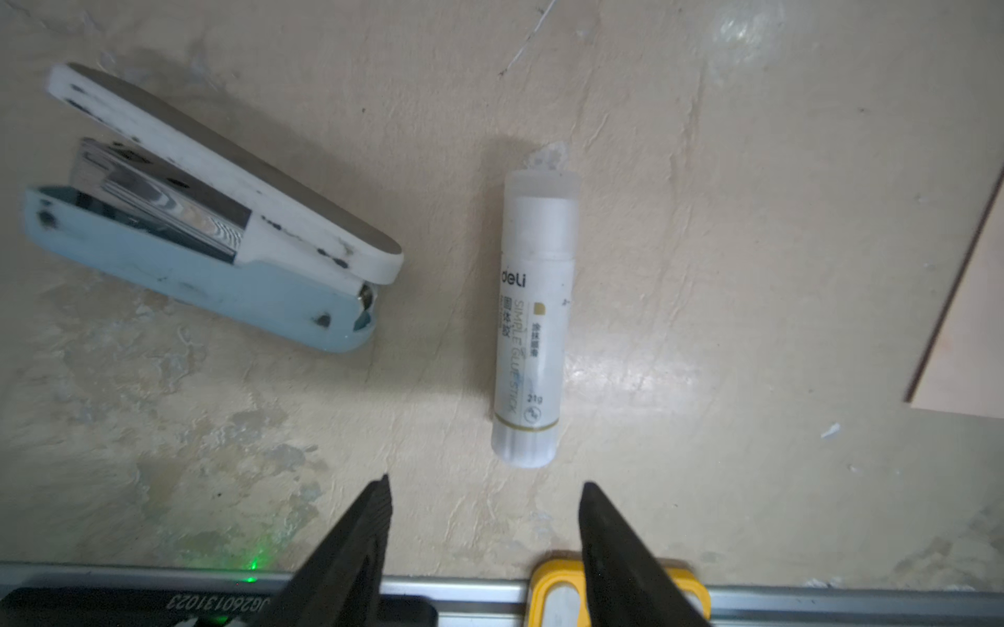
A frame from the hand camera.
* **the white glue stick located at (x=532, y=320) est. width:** 2.4 cm
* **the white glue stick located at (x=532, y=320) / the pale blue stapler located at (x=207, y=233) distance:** 10.2 cm
